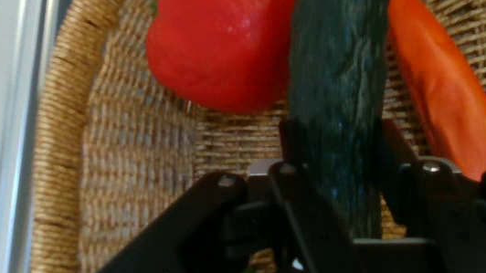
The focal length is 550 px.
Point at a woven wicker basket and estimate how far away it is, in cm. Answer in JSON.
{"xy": [81, 112], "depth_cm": 25.8}
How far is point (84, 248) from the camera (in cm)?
24.7
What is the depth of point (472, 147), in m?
0.217
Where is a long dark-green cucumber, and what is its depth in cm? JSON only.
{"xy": [346, 19], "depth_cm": 16.3}
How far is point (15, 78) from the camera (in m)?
0.360
